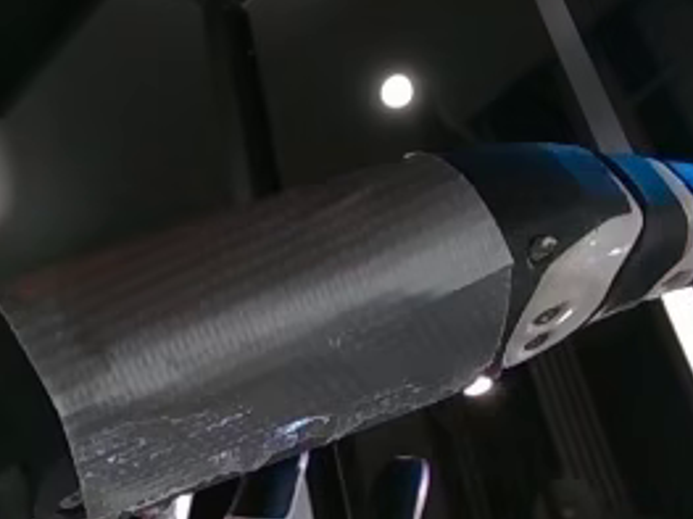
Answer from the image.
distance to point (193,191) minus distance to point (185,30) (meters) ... 0.64
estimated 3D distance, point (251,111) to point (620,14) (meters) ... 3.10
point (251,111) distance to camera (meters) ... 0.91
